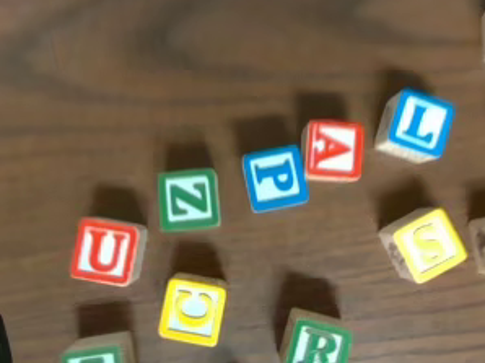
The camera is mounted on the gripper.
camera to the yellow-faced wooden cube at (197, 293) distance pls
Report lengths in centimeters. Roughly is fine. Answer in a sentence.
The yellow-faced wooden cube at (197, 293) appears at a camera distance of 27 cm.

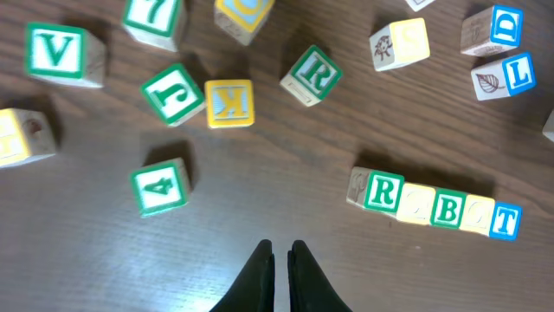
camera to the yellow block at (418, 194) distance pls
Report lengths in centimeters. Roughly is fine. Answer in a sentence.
The yellow block at (418, 194) appears at a camera distance of 22 cm.

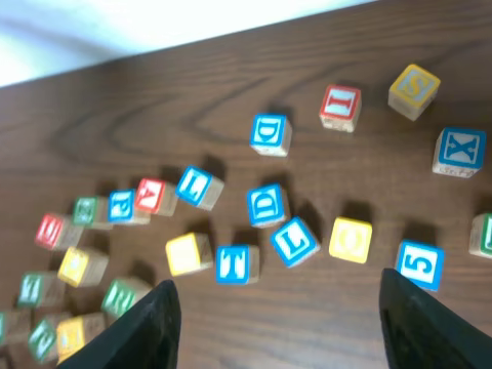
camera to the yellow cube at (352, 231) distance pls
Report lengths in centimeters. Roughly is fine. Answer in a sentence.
The yellow cube at (352, 231) appears at a camera distance of 27 cm.

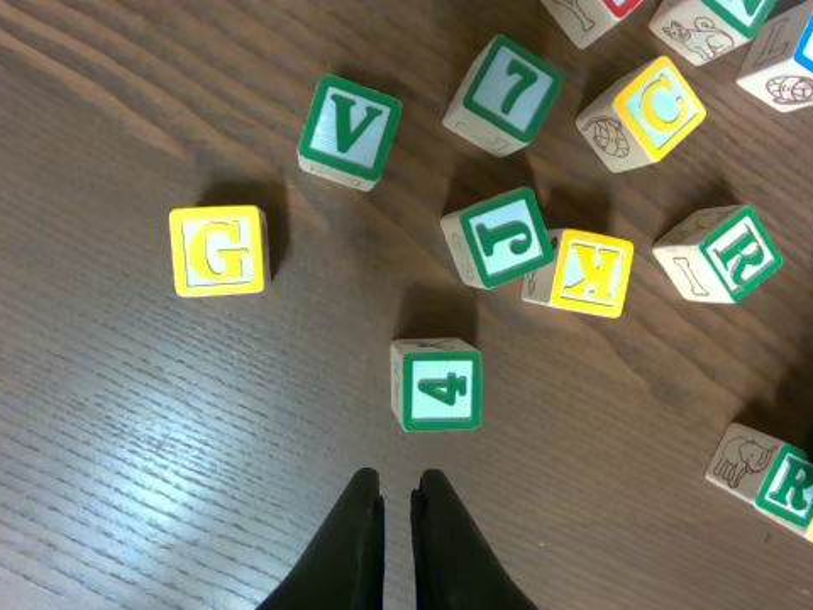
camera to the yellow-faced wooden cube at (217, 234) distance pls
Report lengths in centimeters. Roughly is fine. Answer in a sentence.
The yellow-faced wooden cube at (217, 234) appears at a camera distance of 19 cm.

